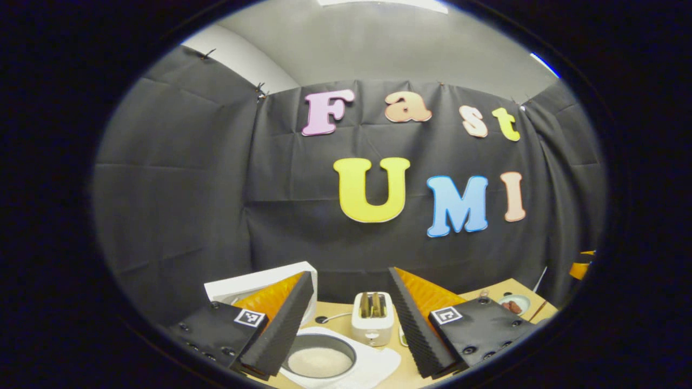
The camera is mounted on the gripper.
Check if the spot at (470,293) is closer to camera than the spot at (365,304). no
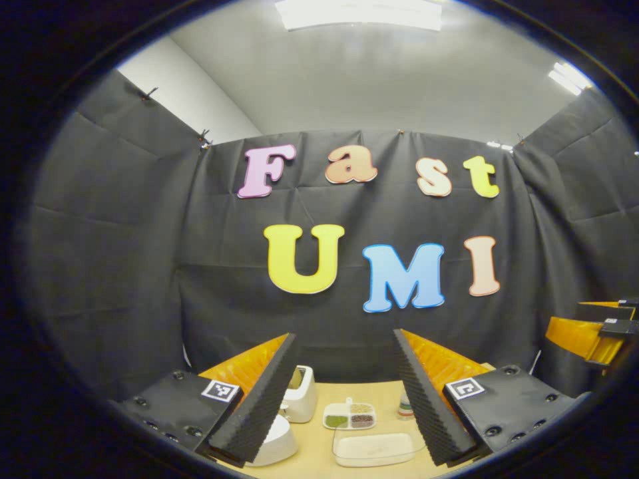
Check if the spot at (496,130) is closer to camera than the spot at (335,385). no
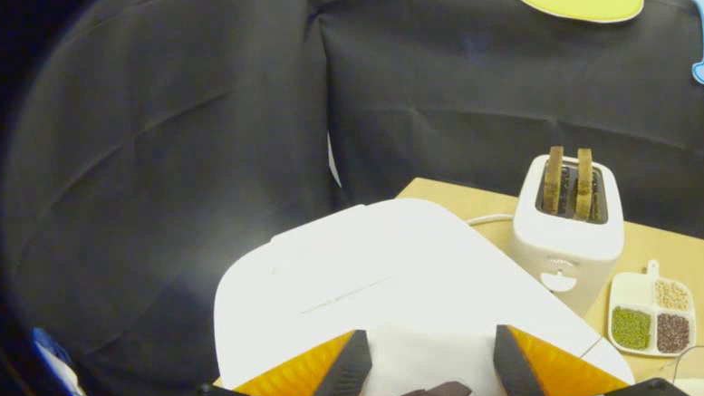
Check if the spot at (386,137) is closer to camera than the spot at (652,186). no
